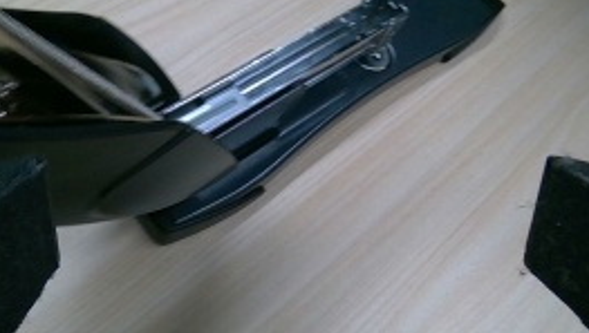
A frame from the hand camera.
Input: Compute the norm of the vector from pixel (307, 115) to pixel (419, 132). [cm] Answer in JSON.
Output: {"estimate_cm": 6}
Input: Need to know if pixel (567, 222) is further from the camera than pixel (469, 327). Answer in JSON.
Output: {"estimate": false}
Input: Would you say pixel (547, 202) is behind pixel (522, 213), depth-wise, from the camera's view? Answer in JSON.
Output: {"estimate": false}
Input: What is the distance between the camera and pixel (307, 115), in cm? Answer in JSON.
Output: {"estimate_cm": 22}
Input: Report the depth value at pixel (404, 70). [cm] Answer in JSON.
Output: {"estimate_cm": 25}
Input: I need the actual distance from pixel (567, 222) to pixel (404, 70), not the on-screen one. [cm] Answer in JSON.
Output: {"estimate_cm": 17}
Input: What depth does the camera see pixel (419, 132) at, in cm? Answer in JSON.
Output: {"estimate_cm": 25}
